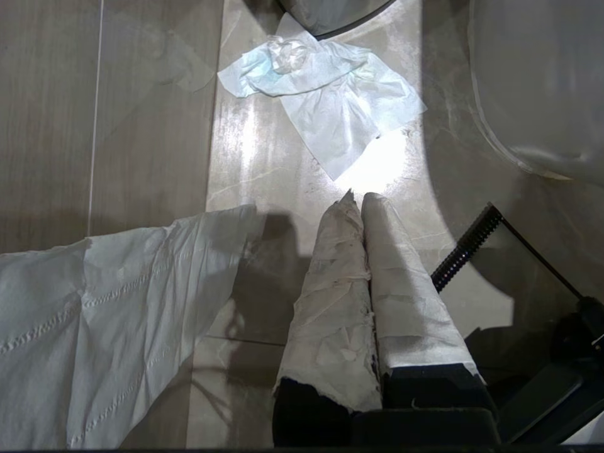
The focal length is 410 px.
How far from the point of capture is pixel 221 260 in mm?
327

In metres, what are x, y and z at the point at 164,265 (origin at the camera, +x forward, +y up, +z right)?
(0.209, -0.020, -0.070)

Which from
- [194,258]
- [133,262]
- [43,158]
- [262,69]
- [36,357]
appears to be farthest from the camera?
[262,69]

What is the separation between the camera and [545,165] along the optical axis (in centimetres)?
54.4

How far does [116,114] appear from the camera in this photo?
36.5 centimetres

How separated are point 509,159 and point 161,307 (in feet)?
1.817

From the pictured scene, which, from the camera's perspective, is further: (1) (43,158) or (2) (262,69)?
(2) (262,69)

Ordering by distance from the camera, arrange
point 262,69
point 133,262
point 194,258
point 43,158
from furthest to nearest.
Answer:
point 262,69 → point 43,158 → point 194,258 → point 133,262

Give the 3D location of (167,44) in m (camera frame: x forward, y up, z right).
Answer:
(0.433, 0.190, -0.140)

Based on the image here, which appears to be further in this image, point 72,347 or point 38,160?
point 38,160

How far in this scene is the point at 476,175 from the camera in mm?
594

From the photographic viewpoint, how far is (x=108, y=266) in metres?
0.156

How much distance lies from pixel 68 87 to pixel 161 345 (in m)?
0.205

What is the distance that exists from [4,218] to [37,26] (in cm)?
12.2

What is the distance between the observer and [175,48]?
45.0cm

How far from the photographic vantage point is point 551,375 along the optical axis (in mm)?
411

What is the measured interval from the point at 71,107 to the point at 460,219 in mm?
513

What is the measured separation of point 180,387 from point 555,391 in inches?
19.30

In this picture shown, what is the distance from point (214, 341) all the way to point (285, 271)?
0.159 meters

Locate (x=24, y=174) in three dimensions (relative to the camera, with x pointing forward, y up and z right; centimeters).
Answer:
(27.3, 3.4, -18.2)

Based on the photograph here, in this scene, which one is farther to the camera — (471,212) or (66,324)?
(471,212)

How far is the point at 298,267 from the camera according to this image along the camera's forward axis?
604 millimetres

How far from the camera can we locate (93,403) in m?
0.159
